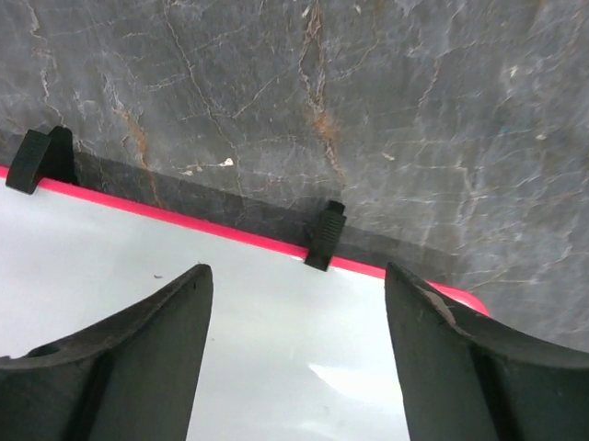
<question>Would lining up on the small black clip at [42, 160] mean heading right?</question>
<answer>No</answer>
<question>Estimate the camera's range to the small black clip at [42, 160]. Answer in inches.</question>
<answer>Roughly 7.7 inches</answer>
